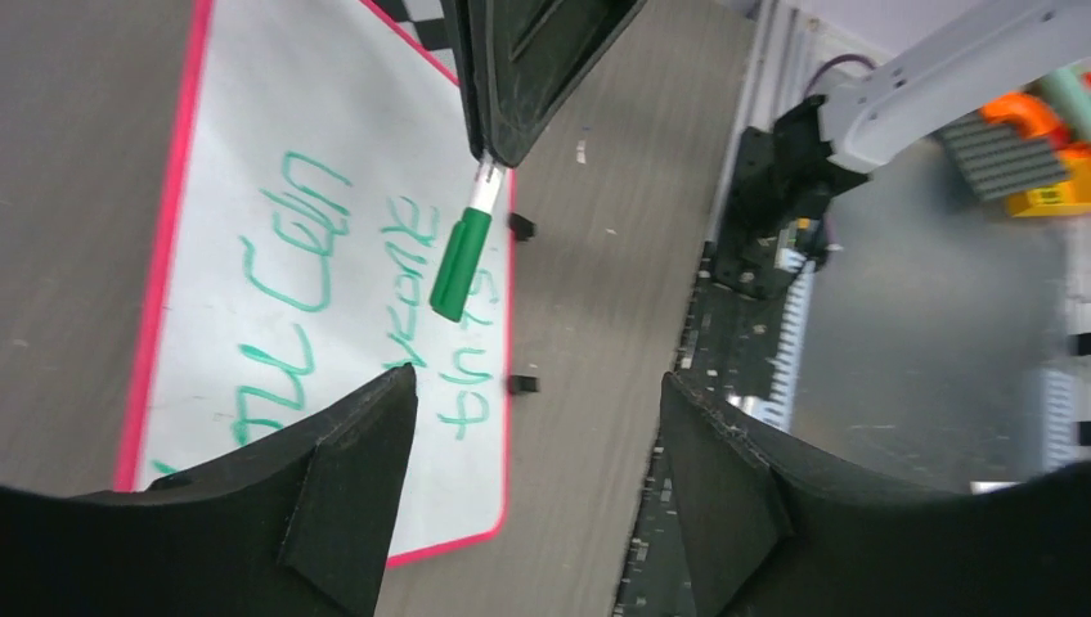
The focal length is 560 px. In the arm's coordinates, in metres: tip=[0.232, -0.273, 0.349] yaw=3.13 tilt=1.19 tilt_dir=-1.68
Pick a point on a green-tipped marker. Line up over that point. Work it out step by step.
Green-tipped marker: at (471, 228)
Going straight down, the gripper lands at: (451, 445)
Error right in the picture: about -0.015 m (measured parallel to the ground, though from here the point appears right of the landing spot)
Error up in the picture: about 0.062 m
Picture right, in the arm's axes = (cos(yaw), sin(yaw)) = (cos(3.13), sin(3.13)) = (-1.000, 0.012)
Picture up, in the arm's axes = (-sin(yaw), cos(yaw)) = (-0.012, -1.000)
Move = error right * picture right + error up * picture up = -0.015 * (-1.000, 0.012) + 0.062 * (-0.012, -1.000) = (0.014, -0.062) m
Goal = tip + move = (0.232, -0.273) + (0.014, -0.062) = (0.246, -0.335) m
Distance to move = sqrt(0.014^2 + (-0.062)^2) = 0.064 m
Lined up before moving (within 0.02 m)? 0.064 >= 0.02, so no
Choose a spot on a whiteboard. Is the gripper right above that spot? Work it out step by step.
Whiteboard: at (319, 174)
Going straight down, the gripper lands at: (451, 445)
Error right in the picture: about -0.090 m
Error up in the picture: about 0.137 m
Picture right, in the arm's axes = (cos(yaw), sin(yaw)) = (cos(3.13), sin(3.13)) = (-1.000, 0.012)
Picture up, in the arm's axes = (-sin(yaw), cos(yaw)) = (-0.012, -1.000)
Move = error right * picture right + error up * picture up = -0.090 * (-1.000, 0.012) + 0.137 * (-0.012, -1.000) = (0.088, -0.138) m
Goal = tip + move = (0.232, -0.273) + (0.088, -0.138) = (0.320, -0.411) m
Distance to move = sqrt(0.088^2 + (-0.138)^2) = 0.164 m
Lined up (within 0.02 m)? 0.164 >= 0.02, so no
